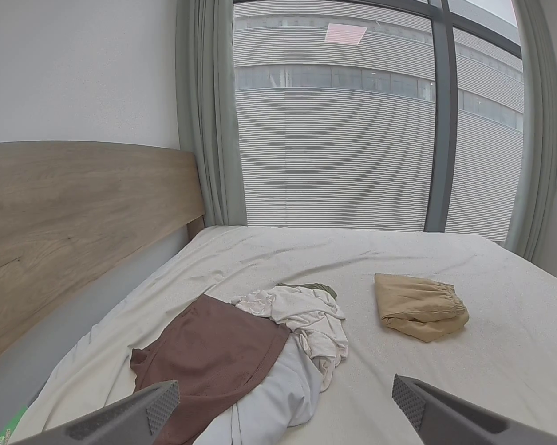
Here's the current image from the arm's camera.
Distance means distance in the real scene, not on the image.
How far from point (249, 355) is point (426, 216)? Answer: 164.9 cm
For this image, determine the depth of point (464, 173). Answer: 132.6 cm
If you stretched a string from point (122, 393) straight to point (150, 88), how long would it be? Answer: 120.5 cm
Which is at a greater distance from the camera, point (278, 339) or point (249, 355)? Answer: point (278, 339)
What is the depth value of point (426, 216)? Answer: 151.1 cm
Which is at a greater distance from the camera, point (162, 199) or point (122, 393)? Answer: point (162, 199)
Depth to point (150, 88), please. Answer: 95.7 cm
